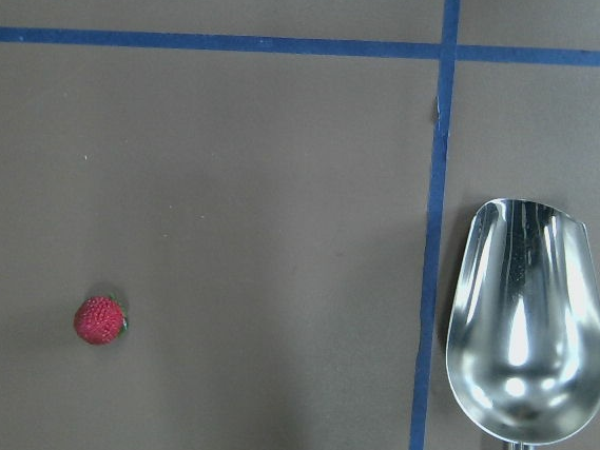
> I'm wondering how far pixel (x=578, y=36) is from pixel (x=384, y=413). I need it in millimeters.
282 mm
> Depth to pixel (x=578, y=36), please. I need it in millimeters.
314 mm
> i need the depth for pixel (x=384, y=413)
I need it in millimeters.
341 mm
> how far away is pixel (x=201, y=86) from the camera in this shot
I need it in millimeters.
326 mm
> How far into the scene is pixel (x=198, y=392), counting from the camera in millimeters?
345 mm
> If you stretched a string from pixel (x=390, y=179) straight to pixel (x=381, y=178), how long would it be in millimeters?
6 mm
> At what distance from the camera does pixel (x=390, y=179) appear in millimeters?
327 mm
